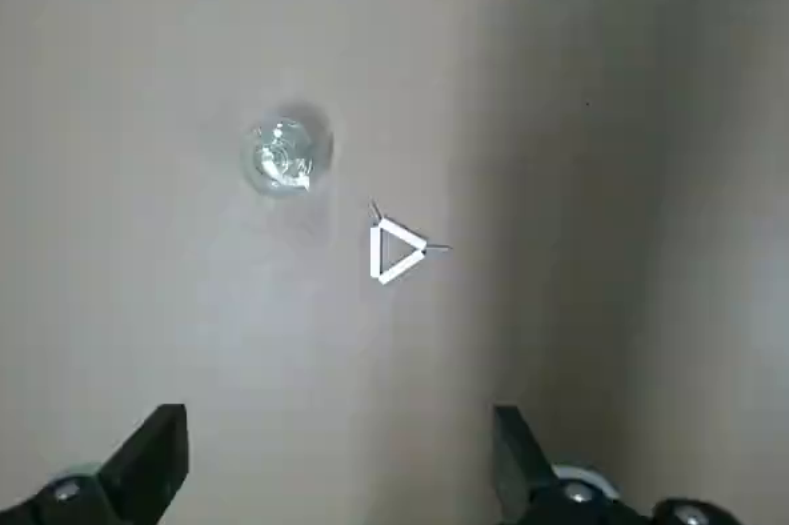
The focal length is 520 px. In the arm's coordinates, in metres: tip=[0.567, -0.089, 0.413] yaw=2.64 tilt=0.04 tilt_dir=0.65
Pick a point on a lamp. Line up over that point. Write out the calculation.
Lamp: pixel (288, 155)
Spot straight below the gripper: (375, 228)
Offset right in the image ≈ -0.094 m
Offset up in the image ≈ 0.080 m
Image right, in the arm's axes = (cos(yaw), sin(yaw)) = (cos(2.64), sin(2.64)) = (-0.877, 0.481)
Image up, in the arm's axes = (-sin(yaw), cos(yaw)) = (-0.481, -0.877)
Move = offset right * image right + offset up * image up = -0.094 * (-0.877, 0.481) + 0.080 * (-0.481, -0.877) = (0.044, -0.115) m
Target = tip + move = (0.567, -0.089) + (0.044, -0.115) = (0.611, -0.204) m
Distance to move = sqrt(0.044^2 + (-0.115)^2) = 0.123 m
Lined up before the move (within 0.02 m)? 0.123 >= 0.02, so no
